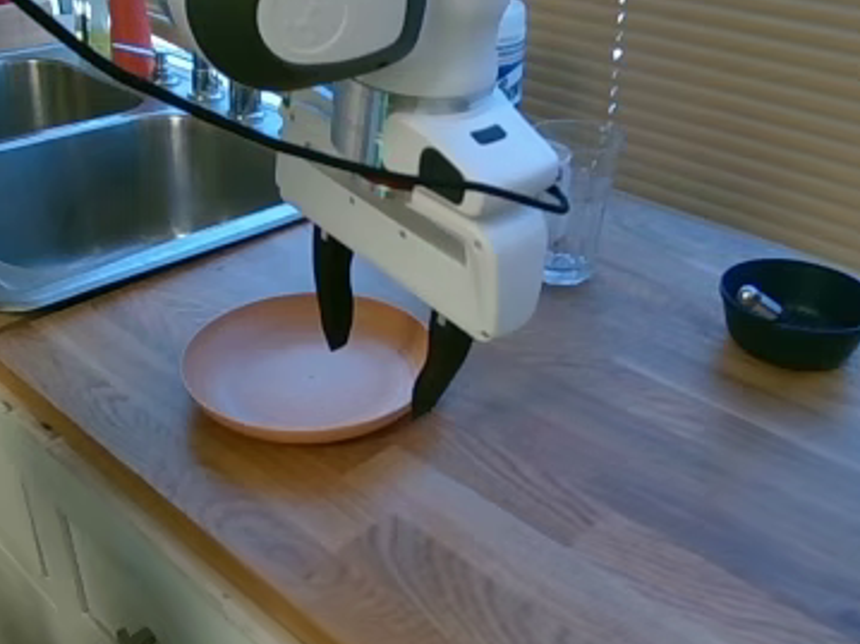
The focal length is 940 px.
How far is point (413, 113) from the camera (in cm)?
47.3
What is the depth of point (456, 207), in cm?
48.1
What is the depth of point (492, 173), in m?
0.462
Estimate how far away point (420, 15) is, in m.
0.426
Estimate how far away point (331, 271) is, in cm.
61.4
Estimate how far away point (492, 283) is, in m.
0.487
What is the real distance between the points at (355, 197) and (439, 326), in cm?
9.1
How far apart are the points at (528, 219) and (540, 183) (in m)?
0.020
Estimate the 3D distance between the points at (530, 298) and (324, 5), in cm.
19.2
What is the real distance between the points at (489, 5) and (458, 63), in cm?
3.0
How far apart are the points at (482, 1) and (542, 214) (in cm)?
11.1
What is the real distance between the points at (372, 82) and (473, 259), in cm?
10.4
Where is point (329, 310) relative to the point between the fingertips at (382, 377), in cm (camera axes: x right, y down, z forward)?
-3.5, -4.5, -0.2
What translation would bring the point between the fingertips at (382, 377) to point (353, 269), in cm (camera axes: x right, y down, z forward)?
-1.9, -7.1, -1.5
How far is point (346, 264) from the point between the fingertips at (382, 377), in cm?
8.1
